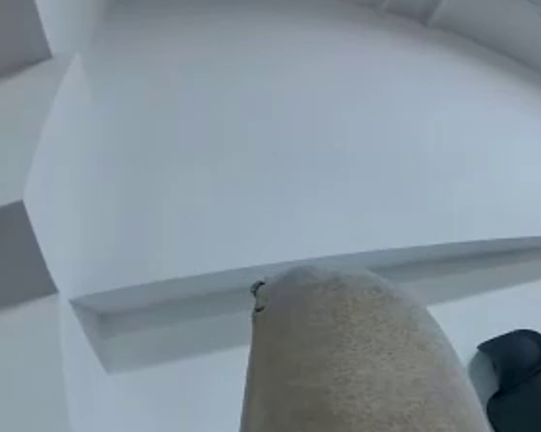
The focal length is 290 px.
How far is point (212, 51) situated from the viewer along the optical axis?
1.18 m

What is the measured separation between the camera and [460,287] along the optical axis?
0.89 m

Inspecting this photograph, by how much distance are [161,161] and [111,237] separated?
0.804 feet

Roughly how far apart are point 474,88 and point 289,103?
3.810 feet

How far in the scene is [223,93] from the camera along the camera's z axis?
3.385 ft

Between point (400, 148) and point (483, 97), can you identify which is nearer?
point (400, 148)

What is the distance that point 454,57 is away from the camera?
1.60 meters

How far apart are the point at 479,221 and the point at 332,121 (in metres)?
0.61

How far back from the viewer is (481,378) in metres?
0.69

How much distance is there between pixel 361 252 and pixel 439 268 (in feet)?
1.35

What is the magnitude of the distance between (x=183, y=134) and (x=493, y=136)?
131.7cm

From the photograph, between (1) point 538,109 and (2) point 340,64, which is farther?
(1) point 538,109

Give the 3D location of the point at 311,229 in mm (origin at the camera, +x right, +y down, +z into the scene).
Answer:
(101, 33, 756)

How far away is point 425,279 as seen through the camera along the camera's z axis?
0.89 m

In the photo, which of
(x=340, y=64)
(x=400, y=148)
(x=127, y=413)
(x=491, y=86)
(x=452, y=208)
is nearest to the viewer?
(x=127, y=413)

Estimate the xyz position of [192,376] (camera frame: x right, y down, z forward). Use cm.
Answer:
(-21.8, 39.0, 69.0)

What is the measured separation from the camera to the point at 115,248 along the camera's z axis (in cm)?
69.8

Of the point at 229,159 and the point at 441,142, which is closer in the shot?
the point at 229,159

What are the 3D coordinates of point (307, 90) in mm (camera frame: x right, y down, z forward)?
(116, -465, 1099)

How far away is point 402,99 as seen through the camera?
1.18 m

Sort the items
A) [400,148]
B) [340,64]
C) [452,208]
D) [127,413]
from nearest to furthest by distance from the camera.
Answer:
[127,413]
[452,208]
[400,148]
[340,64]

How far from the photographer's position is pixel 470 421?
4.9 centimetres

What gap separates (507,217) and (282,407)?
46.96 inches
